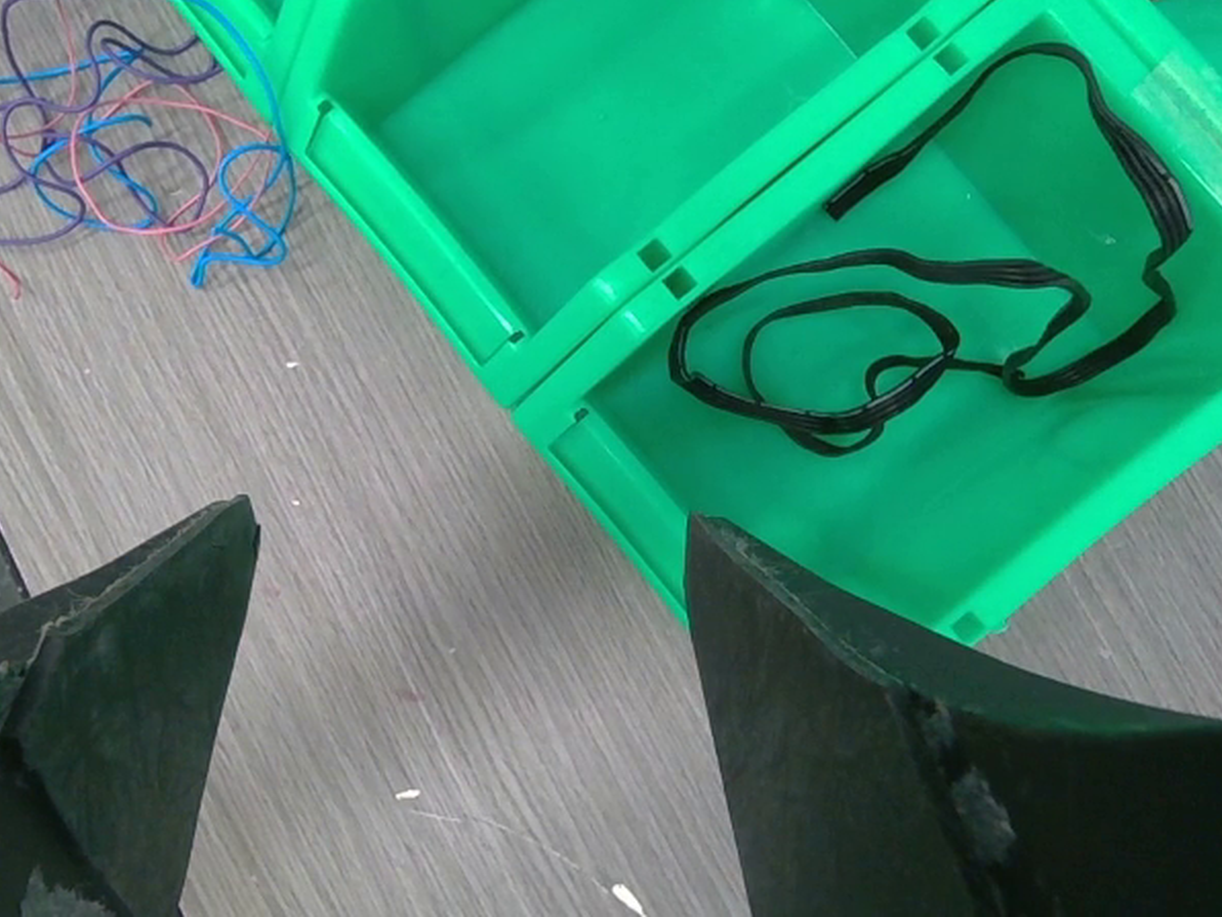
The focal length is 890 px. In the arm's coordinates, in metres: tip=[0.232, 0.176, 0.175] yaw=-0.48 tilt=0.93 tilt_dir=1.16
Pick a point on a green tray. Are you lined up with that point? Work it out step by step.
Green tray: at (940, 522)
Spot straight below the gripper: (513, 498)
Gap right in the image ≈ 0.132 m
Gap up in the image ≈ -0.006 m
Image right, in the arm's axes = (cos(yaw), sin(yaw)) = (cos(-0.48), sin(-0.48)) = (0.887, -0.462)
Image up, in the arm's axes = (-sin(yaw), cos(yaw)) = (0.462, 0.887)
Move = gap right × image right + gap up × image up = 0.132 × (0.887, -0.462) + (-0.006) × (0.462, 0.887) = (0.114, -0.066) m
New position = tip + move = (0.232, 0.176) + (0.114, -0.066) = (0.346, 0.110) m
Distance to move = √(0.114² + (-0.066)²) = 0.132 m
Lined up (within 0.02 m)? 0.132 ≥ 0.02, so no
